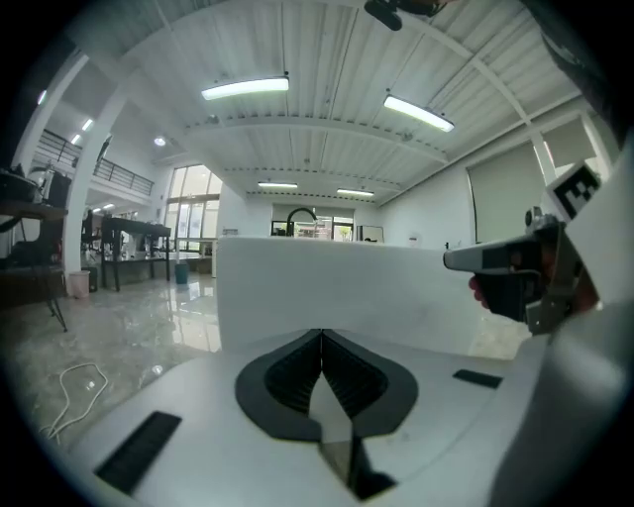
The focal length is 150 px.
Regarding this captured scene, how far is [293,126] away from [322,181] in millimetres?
2297

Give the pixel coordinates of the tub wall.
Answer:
[338,291]

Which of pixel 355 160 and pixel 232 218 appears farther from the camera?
pixel 232 218

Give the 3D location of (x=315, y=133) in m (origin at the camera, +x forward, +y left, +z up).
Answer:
(2.553, 0.079, 2.449)

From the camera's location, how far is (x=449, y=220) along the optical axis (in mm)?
2933

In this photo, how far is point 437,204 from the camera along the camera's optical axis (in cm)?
325.6

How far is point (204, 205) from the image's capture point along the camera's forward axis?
522.7cm

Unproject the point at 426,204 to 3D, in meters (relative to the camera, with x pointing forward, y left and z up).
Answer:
(3.625, -3.042, 1.408)

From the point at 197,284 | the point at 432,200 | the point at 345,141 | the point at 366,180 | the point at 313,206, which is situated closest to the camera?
the point at 197,284

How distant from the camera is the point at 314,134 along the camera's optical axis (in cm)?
258.8

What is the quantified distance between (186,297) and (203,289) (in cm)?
42.9

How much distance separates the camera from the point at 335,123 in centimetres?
218.8

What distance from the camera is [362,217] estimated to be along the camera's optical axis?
18.649ft

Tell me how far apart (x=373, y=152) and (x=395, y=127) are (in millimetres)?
870

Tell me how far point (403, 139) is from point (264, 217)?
188.60 inches

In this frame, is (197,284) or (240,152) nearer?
(197,284)

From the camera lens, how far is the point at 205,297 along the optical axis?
60.56 inches

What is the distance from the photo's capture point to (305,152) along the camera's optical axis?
10.621 feet
